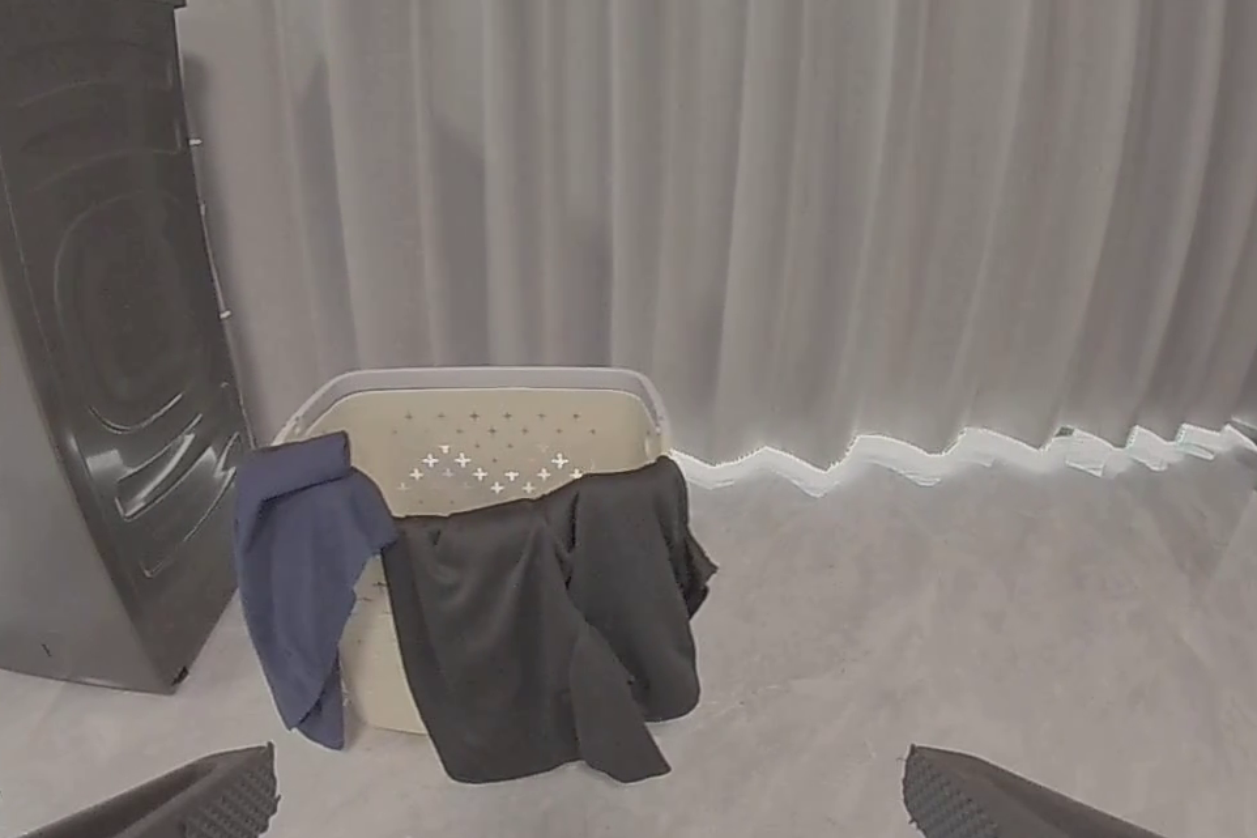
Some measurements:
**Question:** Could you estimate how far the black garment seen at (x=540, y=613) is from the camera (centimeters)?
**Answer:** Roughly 57 centimeters

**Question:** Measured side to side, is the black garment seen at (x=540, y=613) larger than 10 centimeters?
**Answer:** Yes

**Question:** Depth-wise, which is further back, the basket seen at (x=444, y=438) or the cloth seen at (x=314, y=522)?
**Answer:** The basket

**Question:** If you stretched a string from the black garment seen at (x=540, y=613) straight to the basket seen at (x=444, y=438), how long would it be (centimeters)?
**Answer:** Roughly 31 centimeters

